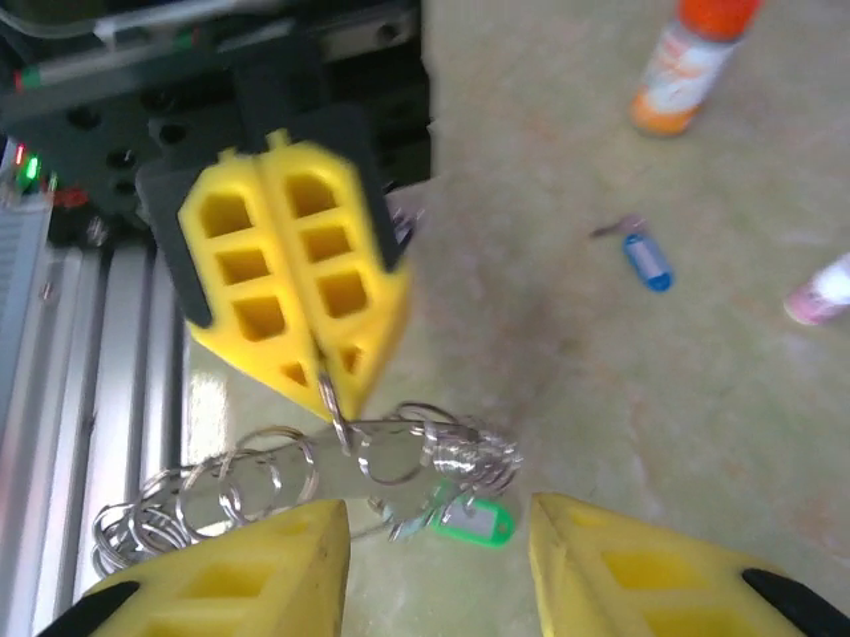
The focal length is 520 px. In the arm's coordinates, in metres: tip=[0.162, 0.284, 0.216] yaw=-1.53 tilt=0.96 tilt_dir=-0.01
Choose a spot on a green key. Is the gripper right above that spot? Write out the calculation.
Green key: at (472, 522)
Where the gripper would land: (412, 585)
Gap right in the picture: about 0.032 m
Gap up in the picture: about 0.030 m
Picture right, in the arm's axes = (cos(yaw), sin(yaw)) = (cos(-1.53), sin(-1.53)) = (0.041, -0.999)
Picture up, in the arm's axes = (-sin(yaw), cos(yaw)) = (0.999, 0.041)
Move = gap right * picture right + gap up * picture up = 0.032 * (0.041, -0.999) + 0.030 * (0.999, 0.041) = (0.031, -0.031) m
Target = tip + move = (0.162, 0.284) + (0.031, -0.031) = (0.193, 0.253) m
Distance to move = sqrt(0.031^2 + (-0.031)^2) = 0.044 m
Lined up (within 0.02 m)? 0.044 >= 0.02, so no
